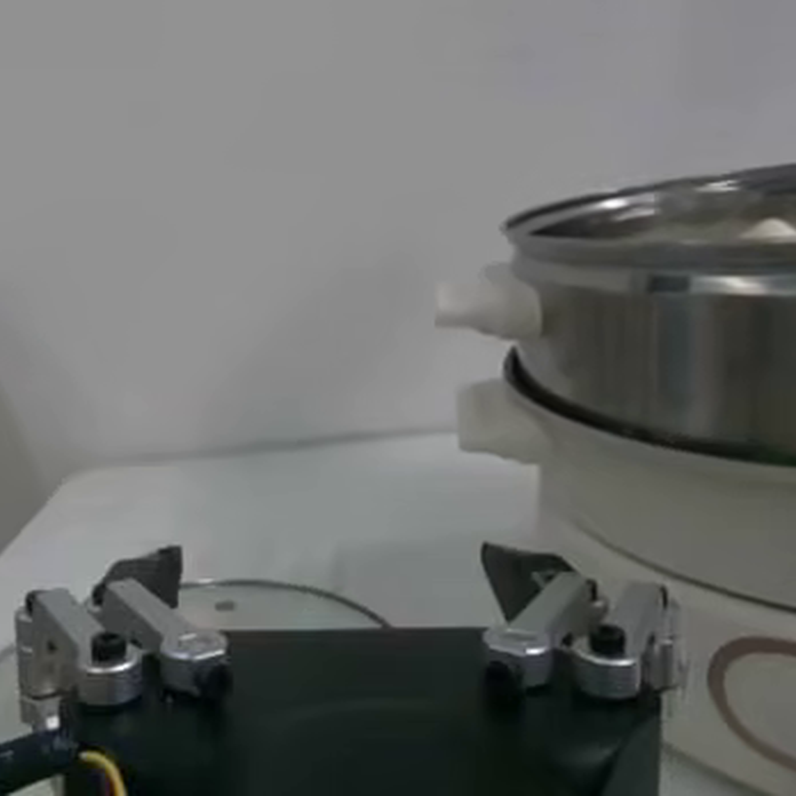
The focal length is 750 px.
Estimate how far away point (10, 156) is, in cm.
68.1
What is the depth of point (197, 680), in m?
0.156
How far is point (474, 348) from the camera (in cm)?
69.0
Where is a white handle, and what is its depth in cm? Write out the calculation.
Position in the image: (495, 303)
Edges: (438, 301), (540, 301)
Size in pixels = 540 - 438 = 102 px
Physical size ≈ 4.4 cm
Distance from the camera = focal length × physical size / size in pixels = 750 × 4.4 / 102 = 32.4 cm
